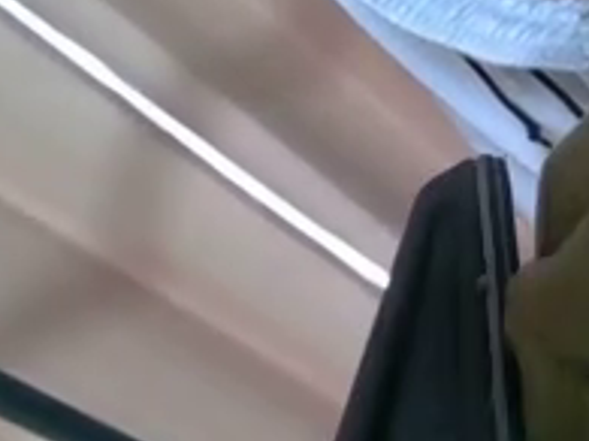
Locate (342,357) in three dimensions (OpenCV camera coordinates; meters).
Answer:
(0.041, 0.111, 0.792)

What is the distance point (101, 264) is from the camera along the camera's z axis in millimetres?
685

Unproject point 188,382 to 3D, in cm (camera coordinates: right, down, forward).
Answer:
(-7.6, 12.1, 75.2)

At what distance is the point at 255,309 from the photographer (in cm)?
74.2

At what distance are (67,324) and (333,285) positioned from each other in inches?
7.68

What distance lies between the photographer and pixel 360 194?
0.760m

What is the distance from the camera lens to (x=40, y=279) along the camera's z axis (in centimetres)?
67.7

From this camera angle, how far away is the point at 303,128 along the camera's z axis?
726 millimetres

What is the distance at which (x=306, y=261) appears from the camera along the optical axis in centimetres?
74.3

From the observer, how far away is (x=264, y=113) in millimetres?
704

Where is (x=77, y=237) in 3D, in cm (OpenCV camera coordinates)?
(-13.9, 1.1, 67.2)

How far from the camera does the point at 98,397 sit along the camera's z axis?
73.2cm

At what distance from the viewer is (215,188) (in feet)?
2.270
